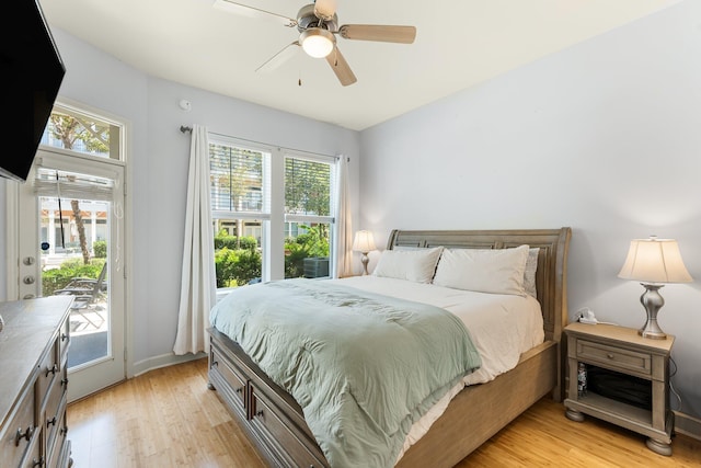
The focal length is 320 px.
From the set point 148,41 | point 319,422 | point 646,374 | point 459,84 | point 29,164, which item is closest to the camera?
point 319,422

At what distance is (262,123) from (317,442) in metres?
3.51

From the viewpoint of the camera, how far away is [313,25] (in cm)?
180

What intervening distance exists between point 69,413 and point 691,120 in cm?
488

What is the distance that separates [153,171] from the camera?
3162mm

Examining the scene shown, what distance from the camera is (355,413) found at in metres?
1.29

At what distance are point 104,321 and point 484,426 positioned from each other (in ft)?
10.3

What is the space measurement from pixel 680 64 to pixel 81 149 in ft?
14.9

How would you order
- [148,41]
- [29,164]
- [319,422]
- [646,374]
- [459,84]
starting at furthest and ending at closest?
[459,84], [148,41], [646,374], [29,164], [319,422]

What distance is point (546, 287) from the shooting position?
8.77ft

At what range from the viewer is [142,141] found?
3062 millimetres

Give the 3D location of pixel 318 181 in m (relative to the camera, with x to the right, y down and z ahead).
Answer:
(-0.46, -0.76, 4.56)

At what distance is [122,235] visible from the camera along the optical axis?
2.88 m

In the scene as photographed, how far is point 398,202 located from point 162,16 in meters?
3.05

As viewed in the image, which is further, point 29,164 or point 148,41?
point 148,41

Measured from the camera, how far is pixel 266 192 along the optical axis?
402 centimetres

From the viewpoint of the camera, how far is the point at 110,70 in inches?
109

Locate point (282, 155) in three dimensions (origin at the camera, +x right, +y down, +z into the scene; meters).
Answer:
(-0.88, -1.01, 4.08)

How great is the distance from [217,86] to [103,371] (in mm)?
2910

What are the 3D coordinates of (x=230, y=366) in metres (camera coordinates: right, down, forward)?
(-0.86, 0.95, 2.28)

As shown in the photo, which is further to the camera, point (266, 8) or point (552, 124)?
point (552, 124)

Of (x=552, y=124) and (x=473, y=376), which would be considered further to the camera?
(x=552, y=124)

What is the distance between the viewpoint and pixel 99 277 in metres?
2.76
